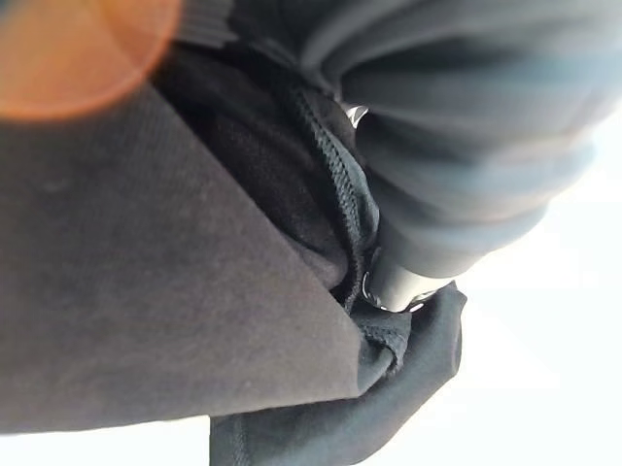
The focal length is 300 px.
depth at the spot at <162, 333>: 2.8 in
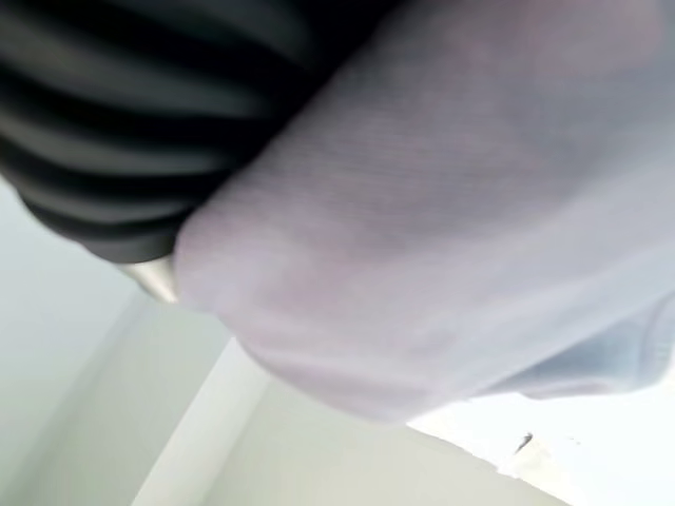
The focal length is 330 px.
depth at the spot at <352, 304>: 2.6 in
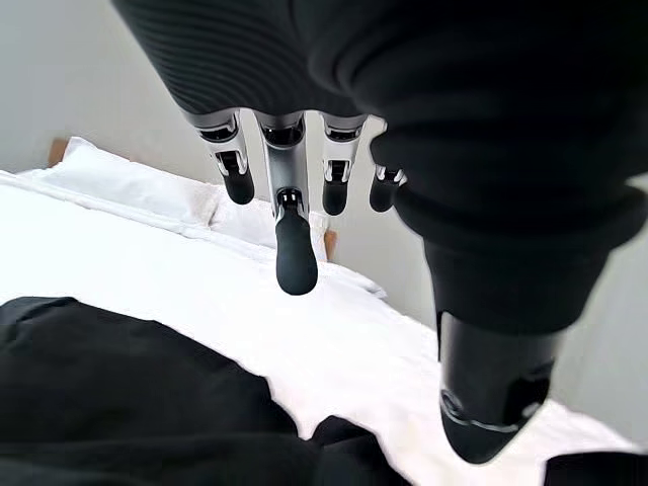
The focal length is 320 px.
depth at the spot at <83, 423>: 7.2 in
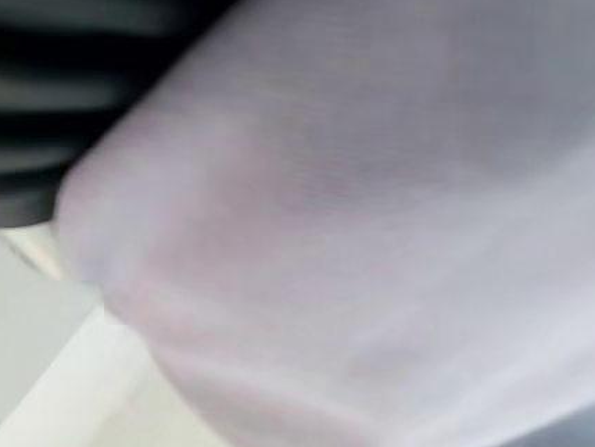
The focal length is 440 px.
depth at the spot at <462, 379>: 3.0 in
